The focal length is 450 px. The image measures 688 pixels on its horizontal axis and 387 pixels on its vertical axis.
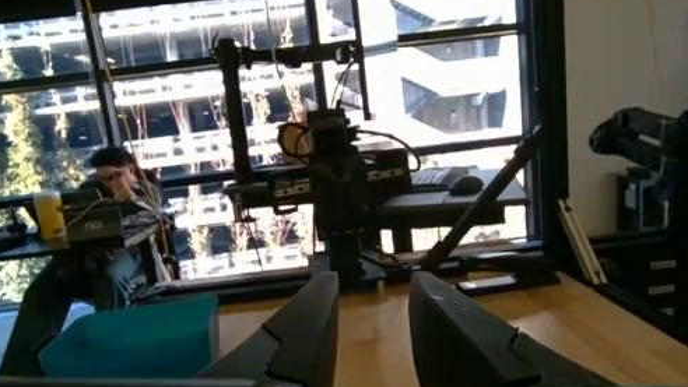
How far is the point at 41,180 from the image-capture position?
330.6cm

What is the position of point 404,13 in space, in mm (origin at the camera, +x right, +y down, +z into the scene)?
(444, -1325, 3399)

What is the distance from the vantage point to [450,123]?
11.511 ft

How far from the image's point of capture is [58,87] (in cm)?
326.6

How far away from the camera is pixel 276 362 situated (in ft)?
0.202

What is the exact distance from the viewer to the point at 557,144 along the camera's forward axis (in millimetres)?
758

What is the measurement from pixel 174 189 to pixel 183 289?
274.4cm

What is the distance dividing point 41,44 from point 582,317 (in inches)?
151.08

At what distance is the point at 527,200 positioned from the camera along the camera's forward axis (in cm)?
87.9

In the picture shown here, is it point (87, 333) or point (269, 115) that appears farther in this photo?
point (269, 115)

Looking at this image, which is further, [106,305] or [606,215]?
[606,215]

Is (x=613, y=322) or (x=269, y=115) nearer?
(x=613, y=322)

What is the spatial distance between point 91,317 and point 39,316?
2276 millimetres

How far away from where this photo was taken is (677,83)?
328.7 centimetres

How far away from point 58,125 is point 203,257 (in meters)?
1.438

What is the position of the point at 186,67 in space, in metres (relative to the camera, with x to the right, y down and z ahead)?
(-1.152, -0.917, 3.320)

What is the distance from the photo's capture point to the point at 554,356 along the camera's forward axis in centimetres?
6.4
